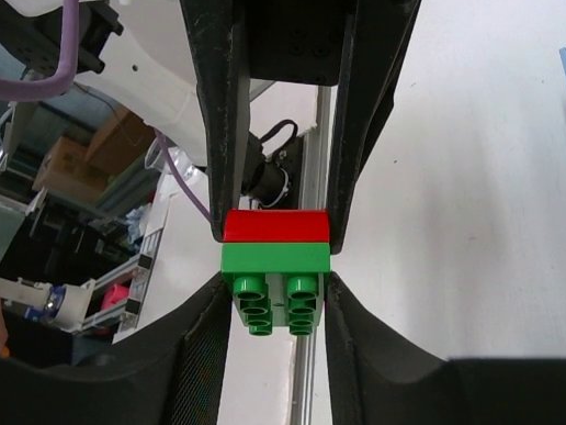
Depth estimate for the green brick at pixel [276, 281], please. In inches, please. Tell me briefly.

The estimated depth of the green brick at pixel [276, 281] from the camera is 5.1 inches.

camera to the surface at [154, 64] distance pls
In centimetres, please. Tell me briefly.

The surface at [154, 64] sits 47.8 centimetres from the camera.

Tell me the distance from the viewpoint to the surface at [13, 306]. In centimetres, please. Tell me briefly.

From where the picture was taken, the surface at [13, 306] is about 108.1 centimetres away.

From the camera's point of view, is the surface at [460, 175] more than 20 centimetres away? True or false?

true

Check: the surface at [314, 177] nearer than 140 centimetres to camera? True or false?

true

